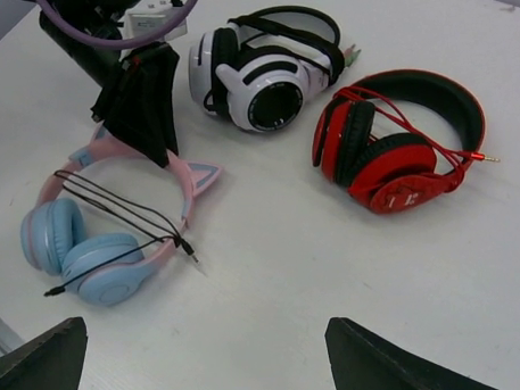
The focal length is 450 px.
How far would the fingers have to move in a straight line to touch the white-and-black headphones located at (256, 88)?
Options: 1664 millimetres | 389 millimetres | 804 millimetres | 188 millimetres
389 millimetres

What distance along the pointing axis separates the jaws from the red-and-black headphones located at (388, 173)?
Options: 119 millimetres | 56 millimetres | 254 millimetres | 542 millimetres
254 millimetres

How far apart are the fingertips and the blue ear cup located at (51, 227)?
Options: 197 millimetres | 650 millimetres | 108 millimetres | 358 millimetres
358 millimetres

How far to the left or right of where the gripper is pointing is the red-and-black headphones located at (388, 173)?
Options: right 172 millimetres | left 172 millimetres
right 172 millimetres

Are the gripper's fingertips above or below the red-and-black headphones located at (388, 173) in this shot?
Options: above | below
below

